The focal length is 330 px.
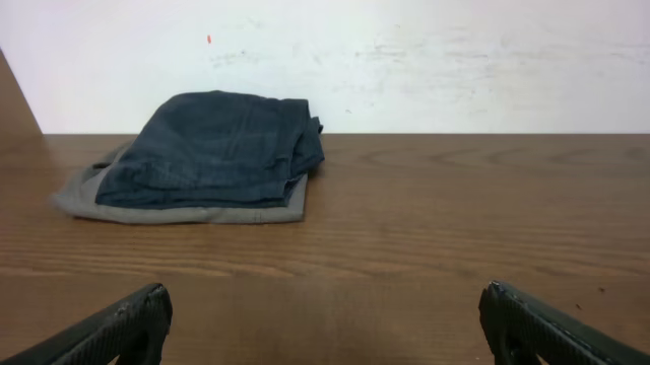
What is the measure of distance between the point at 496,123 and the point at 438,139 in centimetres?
11.5

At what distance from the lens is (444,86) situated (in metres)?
0.57

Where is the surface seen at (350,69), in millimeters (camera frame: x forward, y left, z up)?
(553, -39, 191)

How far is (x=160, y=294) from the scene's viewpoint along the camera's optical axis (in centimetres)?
9.0

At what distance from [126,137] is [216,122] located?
231mm

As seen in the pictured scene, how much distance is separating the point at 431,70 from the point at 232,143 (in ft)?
1.14

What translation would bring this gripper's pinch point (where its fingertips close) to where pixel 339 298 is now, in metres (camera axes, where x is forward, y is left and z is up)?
(0.202, -0.012, -0.071)

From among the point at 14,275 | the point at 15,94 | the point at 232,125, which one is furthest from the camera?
the point at 15,94

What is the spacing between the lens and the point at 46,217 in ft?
1.31

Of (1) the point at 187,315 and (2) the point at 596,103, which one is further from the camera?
(2) the point at 596,103

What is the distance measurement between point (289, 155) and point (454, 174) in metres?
0.24

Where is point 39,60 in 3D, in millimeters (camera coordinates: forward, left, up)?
(545, 481, 205)

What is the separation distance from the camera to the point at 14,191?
0.45m

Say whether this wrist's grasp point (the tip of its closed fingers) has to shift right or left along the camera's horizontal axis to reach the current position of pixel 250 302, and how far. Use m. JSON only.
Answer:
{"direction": "left", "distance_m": 0.068}

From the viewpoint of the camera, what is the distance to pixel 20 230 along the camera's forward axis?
0.38m

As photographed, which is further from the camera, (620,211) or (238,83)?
(238,83)

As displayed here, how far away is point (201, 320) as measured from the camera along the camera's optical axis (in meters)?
0.28

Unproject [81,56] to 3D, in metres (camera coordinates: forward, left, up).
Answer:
(0.540, 0.407, 0.210)

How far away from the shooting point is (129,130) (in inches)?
24.22

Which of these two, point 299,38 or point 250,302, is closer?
point 250,302

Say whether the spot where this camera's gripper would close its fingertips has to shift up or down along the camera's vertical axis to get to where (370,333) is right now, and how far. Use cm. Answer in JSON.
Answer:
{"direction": "down", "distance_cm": 8.9}

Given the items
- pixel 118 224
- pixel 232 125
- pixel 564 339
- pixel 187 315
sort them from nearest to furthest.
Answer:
pixel 564 339, pixel 187 315, pixel 118 224, pixel 232 125

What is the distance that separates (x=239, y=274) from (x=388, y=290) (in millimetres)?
145

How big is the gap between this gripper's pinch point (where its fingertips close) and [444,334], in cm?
21.6

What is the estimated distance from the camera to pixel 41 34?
0.52m

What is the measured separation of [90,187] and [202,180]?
134 mm

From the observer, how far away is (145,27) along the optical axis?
0.52 meters
